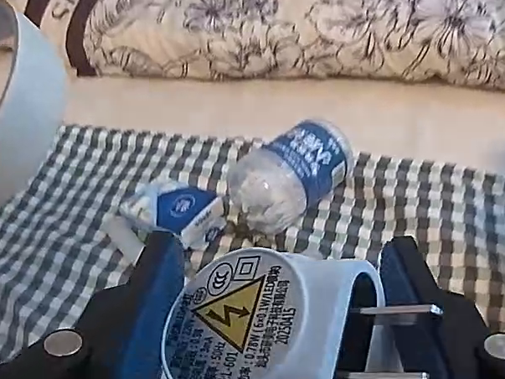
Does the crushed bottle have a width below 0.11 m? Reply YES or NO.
YES
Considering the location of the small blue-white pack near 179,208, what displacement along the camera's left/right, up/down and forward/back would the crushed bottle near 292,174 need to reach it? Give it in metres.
Left: 0.087 m, down: 0.029 m, forward: 0.017 m
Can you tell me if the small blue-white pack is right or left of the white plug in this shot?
Left
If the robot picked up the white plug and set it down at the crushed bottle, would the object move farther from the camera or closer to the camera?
Farther
